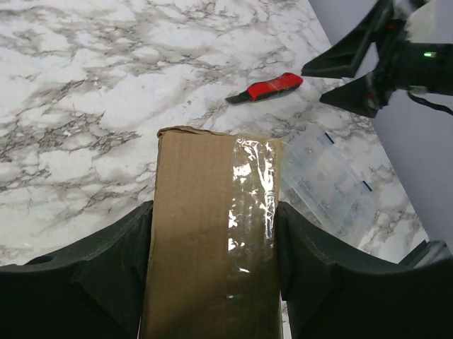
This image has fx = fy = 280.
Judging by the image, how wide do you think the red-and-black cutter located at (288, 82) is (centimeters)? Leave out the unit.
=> 3.3
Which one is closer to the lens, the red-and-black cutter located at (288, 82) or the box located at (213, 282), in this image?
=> box
